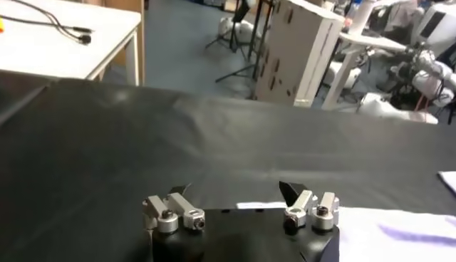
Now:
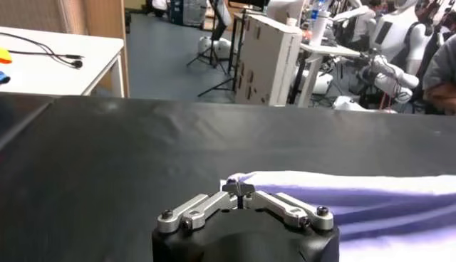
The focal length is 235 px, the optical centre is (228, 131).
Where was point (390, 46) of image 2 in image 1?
[439, 41]
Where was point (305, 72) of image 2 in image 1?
[334, 63]
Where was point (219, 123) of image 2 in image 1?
[256, 129]
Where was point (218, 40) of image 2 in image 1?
[240, 23]
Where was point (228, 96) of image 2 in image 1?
[247, 84]
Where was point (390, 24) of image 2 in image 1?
[442, 15]
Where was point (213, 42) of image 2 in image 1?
[235, 24]
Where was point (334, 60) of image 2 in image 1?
[368, 52]
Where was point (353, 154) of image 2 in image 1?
[433, 187]
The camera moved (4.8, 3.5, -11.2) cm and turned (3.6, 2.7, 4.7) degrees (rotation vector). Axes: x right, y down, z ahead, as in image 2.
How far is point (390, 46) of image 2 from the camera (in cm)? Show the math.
Match in image 1: (439, 41)
Lens distortion: small
With the camera's turn undone = (439, 41) rotated by (-3.6, -2.7, -4.7) degrees = (408, 45)
Parallax in x = 408 - 390 = 18 px
Pixels from centre = 408 - 228 = 180 px
Depth = (focal length * move right - pixels from centre * move ahead) / parallax = (235 * 4.8 - 180 * (-11.2)) / 18 = (1128 - (-2016)) / 18 = 3144 / 18 = 174.7 cm
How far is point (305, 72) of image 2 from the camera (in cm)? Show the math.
Match in image 1: (334, 63)
Lens distortion: small
With the camera's turn undone = (334, 63) rotated by (-3.6, -2.7, -4.7) degrees = (314, 72)
Parallax in x = 314 - 305 = 9 px, too small to triangulate
Depth by eye ~ 278.4 cm
